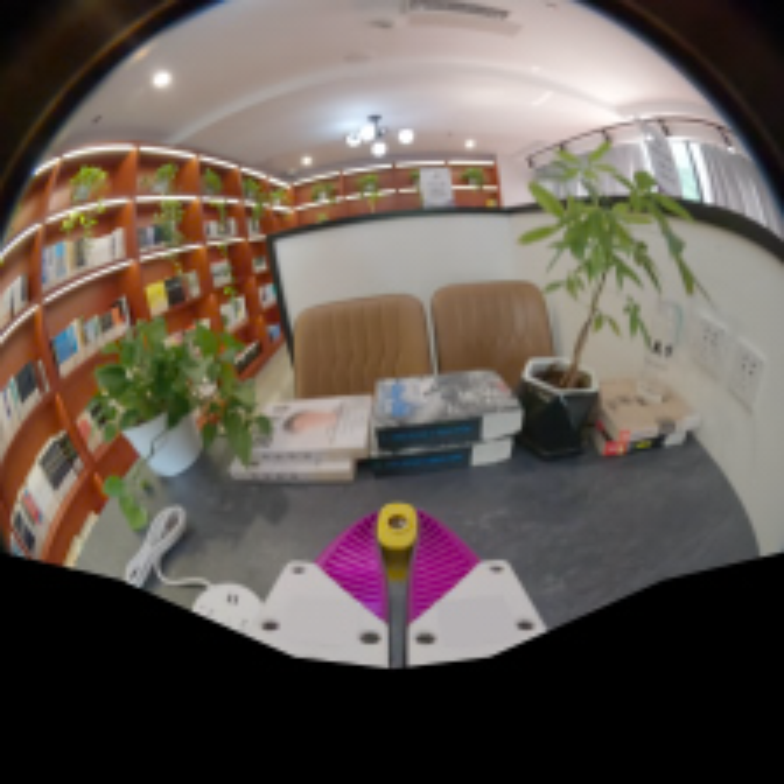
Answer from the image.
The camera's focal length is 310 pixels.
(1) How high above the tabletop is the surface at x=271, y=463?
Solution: Its height is 28 millimeters.
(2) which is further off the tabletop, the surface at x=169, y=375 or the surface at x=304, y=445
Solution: The surface at x=169, y=375 is higher.
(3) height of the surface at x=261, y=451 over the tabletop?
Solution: It's 47 millimeters up.
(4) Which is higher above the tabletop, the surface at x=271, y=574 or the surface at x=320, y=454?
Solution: The surface at x=320, y=454 is higher.
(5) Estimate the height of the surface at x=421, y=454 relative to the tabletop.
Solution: It's 33 millimeters up.
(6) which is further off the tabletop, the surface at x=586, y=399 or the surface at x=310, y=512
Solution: The surface at x=586, y=399 is higher.
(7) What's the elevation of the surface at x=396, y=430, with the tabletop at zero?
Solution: It's 78 millimeters up.
